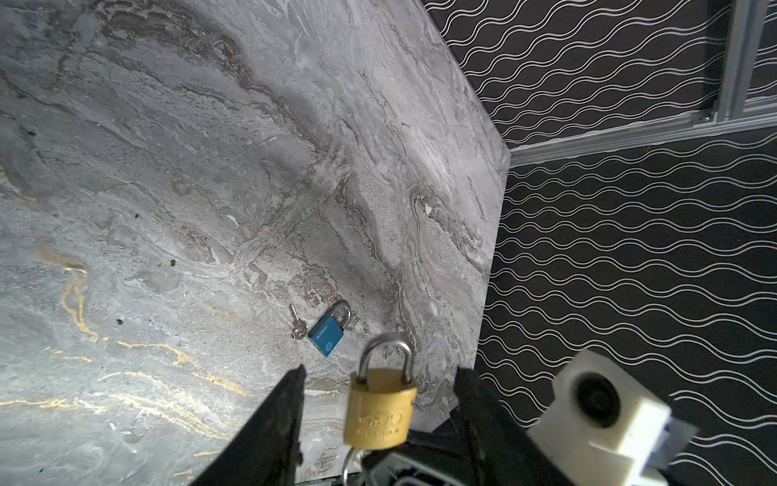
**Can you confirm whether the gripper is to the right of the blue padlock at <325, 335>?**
Yes.

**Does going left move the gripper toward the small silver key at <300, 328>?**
Yes.

